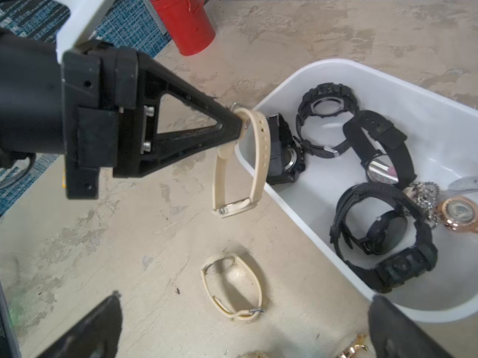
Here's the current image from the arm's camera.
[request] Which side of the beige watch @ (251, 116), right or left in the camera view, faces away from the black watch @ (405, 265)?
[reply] left
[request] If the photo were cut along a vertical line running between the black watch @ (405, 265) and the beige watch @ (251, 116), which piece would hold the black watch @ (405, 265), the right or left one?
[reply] right
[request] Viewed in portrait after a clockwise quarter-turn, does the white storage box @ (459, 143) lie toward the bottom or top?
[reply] bottom
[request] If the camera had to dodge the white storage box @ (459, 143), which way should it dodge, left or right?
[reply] left
